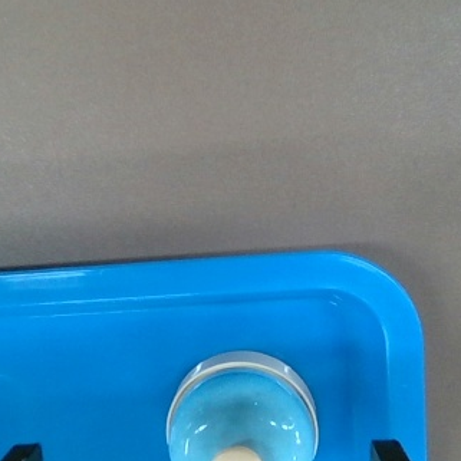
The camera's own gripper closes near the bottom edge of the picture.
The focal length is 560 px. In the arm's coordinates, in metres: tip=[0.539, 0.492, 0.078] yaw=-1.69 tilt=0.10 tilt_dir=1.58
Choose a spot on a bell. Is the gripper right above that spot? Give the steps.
Bell: pixel (243, 432)
Spot straight below the gripper: (227, 388)
Offset right in the picture ≈ 0.007 m
Offset up in the picture ≈ -0.014 m
Picture right, in the arm's axes = (cos(yaw), sin(yaw)) = (cos(-1.69), sin(-1.69)) = (-0.119, -0.993)
Picture up, in the arm's axes = (-sin(yaw), cos(yaw)) = (0.993, -0.119)
Move = offset right × picture right + offset up × picture up = 0.007 × (-0.119, -0.993) + (-0.014) × (0.993, -0.119) = (-0.015, -0.005) m
Goal = tip + move = (0.539, 0.492) + (-0.015, -0.005) = (0.524, 0.487) m
Distance to move = √((-0.015)² + (-0.005)²) = 0.016 m
Lined up (within 0.02 m)? 0.016 < 0.02, so yes
